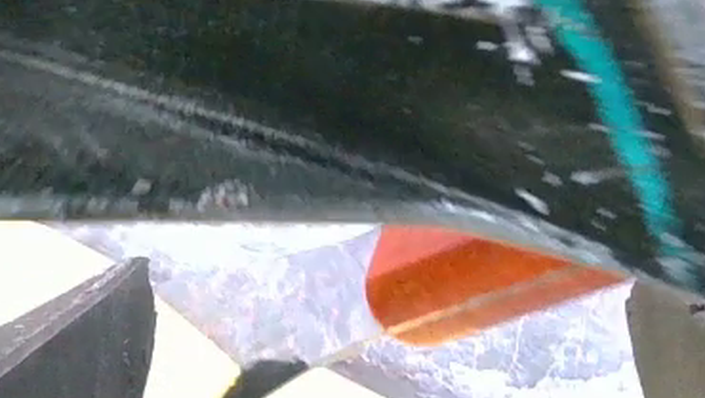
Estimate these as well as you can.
(1) What's the range from the camera to the spot at <176, 338>, in m?
Solution: 0.296
(2) Estimate the distance from the camera to the spot at <2, 339>. (in m)
Solution: 0.105
(3) Please compute the straight-line distance between the spot at <65, 284> and the spot at <475, 305>. (in m)
Solution: 0.241
(4) closer one? the spot at <681, 271> / the spot at <65, 284>
Solution: spot at <681, 271>
(5) What's the camera depth reading for the spot at <456, 39>, in m?
Solution: 0.059
(6) Give me the depth of the spot at <475, 305>. (in m)
Solution: 0.095
